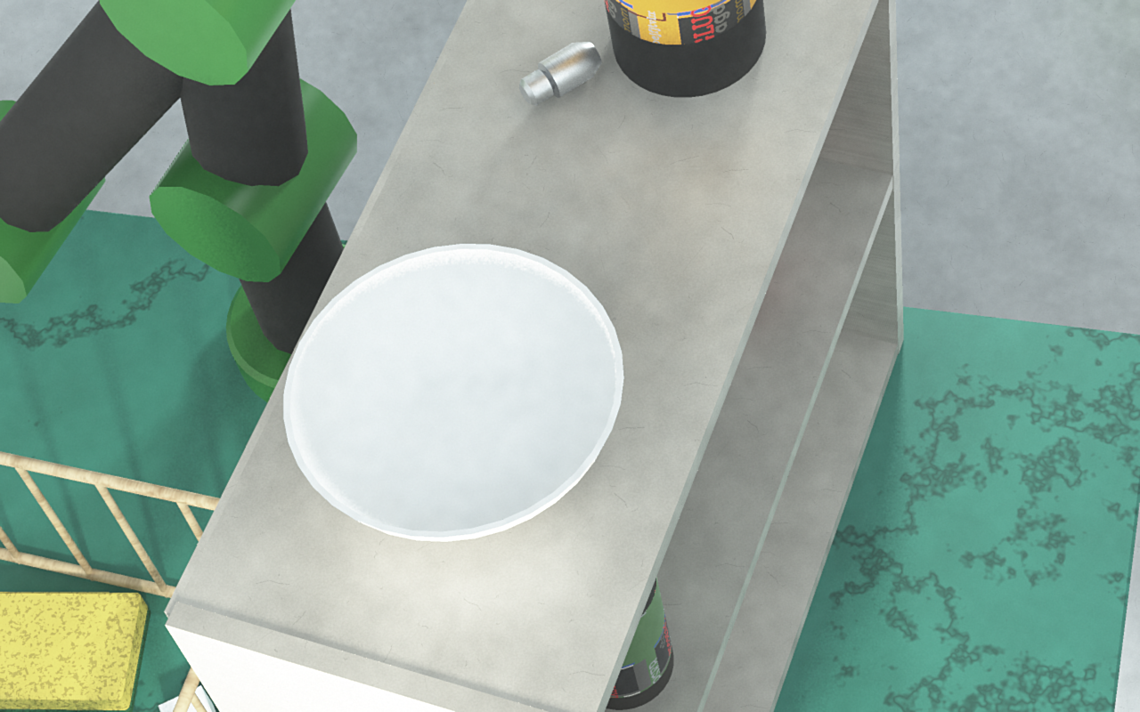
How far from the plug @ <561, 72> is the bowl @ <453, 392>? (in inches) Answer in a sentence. I'd say 7.0in.
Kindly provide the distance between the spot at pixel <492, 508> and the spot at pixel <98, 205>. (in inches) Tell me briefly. Best guess: 66.7in.
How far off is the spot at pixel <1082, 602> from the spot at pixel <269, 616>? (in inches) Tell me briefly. Roughly 21.8in in a straight line.
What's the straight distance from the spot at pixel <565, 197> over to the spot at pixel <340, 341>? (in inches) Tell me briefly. 5.4in or so.
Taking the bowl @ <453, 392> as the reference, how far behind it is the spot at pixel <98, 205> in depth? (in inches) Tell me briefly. 61.6in.
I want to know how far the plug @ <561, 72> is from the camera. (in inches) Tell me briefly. Somewhere near 44.4in.
